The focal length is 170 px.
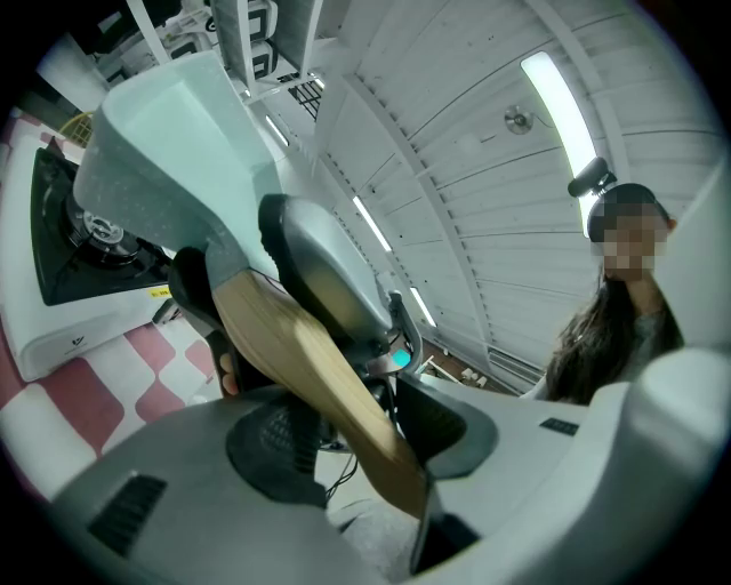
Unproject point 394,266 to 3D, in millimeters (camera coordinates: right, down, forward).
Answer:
(773, -695, 4419)

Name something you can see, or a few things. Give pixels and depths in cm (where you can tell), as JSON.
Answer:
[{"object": "pan", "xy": [189, 149]}, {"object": "handle", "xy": [308, 366], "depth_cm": 6.5}]

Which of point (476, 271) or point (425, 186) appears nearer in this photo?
point (425, 186)

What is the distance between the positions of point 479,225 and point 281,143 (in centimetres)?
518.1

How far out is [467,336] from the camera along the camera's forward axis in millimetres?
3505

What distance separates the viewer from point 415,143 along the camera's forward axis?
162.9cm

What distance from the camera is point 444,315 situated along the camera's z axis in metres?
4.004

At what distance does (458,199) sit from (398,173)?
997mm

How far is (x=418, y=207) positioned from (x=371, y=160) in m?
1.088

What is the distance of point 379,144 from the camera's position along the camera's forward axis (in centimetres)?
201.9

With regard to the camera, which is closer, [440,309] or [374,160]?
[374,160]

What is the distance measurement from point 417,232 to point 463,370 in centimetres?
314.3

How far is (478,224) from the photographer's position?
1.798 meters

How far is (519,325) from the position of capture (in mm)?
2154

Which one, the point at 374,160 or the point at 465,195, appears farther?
the point at 374,160

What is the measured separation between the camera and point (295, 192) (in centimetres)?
416.6

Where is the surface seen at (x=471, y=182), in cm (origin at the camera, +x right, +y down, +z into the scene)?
(113.6, -119.2, 149.3)

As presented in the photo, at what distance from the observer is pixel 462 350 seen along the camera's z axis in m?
3.805
